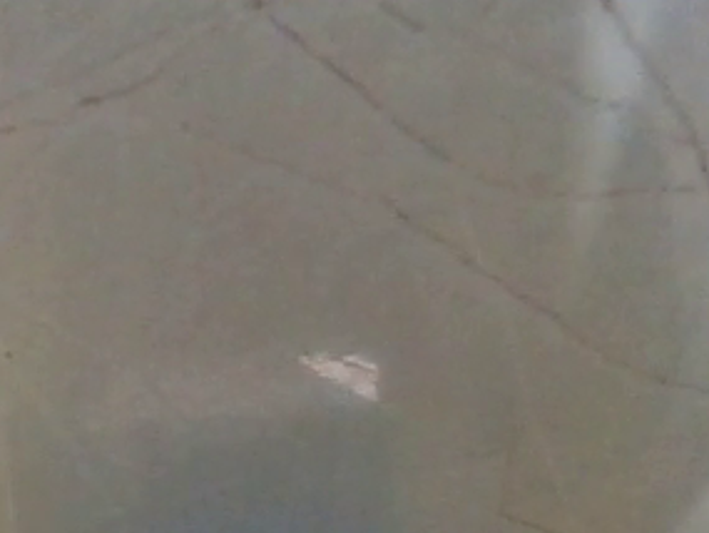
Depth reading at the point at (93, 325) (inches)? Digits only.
2.5
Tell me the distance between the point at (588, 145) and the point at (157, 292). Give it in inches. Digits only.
1.1
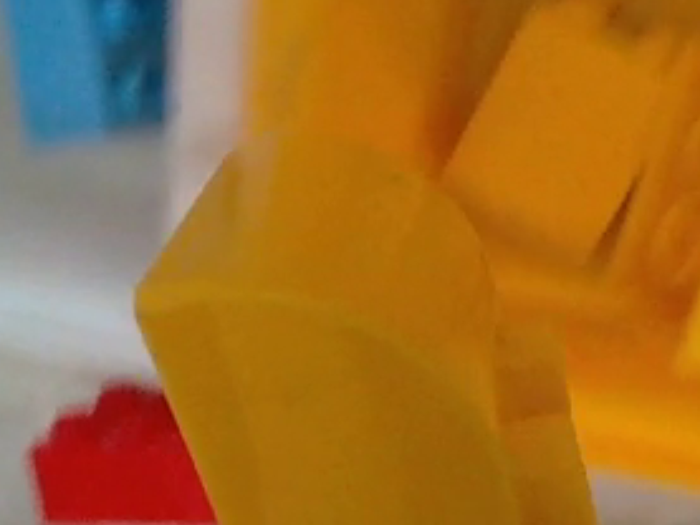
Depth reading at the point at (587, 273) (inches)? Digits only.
6.8
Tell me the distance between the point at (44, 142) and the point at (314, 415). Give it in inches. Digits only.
5.7
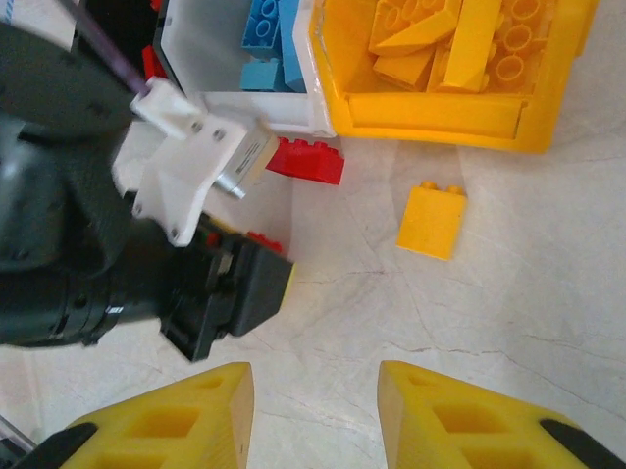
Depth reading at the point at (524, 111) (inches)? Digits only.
7.0
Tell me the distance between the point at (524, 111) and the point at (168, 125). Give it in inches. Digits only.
6.9
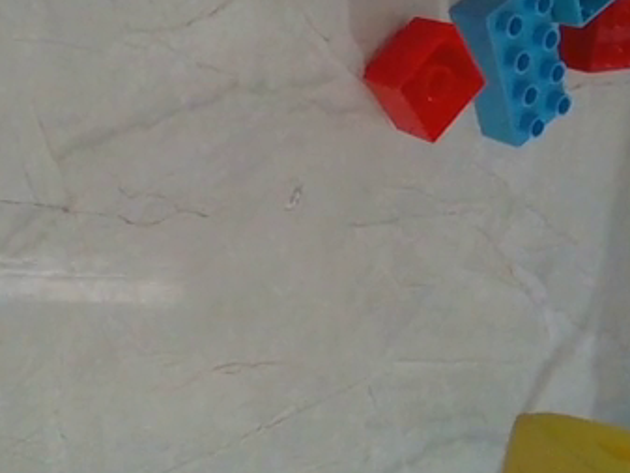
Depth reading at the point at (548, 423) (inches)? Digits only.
3.6
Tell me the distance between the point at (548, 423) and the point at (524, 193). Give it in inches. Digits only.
11.2
